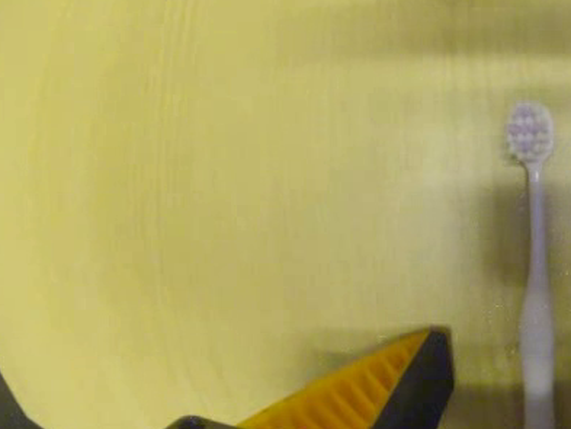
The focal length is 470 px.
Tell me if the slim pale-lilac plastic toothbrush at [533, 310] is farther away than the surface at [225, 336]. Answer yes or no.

No.

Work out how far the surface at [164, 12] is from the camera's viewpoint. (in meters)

~0.209 meters.

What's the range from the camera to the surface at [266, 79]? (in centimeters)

~17.7 centimeters.

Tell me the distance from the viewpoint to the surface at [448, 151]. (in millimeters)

~145 millimeters.

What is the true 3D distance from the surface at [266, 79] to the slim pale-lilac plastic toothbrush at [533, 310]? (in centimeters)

~13.5 centimeters.

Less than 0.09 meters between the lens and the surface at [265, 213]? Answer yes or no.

No.

